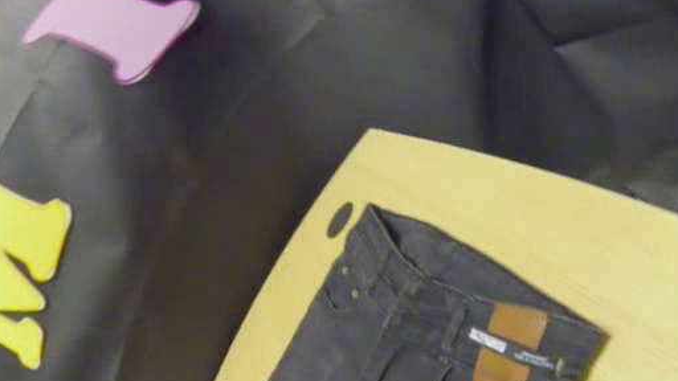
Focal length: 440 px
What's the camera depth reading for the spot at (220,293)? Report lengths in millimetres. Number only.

697

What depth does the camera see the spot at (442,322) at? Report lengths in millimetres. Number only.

271

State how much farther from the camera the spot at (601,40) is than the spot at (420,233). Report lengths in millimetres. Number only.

310

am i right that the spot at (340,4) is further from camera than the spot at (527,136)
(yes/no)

No.

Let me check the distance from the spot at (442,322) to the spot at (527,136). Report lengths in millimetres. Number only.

612

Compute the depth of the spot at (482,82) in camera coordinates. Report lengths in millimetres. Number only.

704

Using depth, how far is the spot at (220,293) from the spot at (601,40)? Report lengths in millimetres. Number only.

850

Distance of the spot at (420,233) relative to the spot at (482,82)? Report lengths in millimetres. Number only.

475

